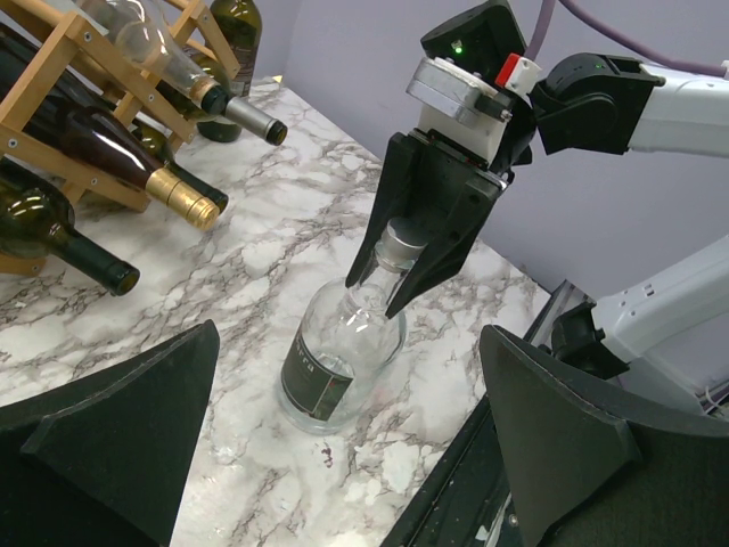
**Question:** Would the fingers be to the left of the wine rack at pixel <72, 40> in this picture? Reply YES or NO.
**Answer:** NO.

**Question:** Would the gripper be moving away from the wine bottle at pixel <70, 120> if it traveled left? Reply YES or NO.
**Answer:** NO.

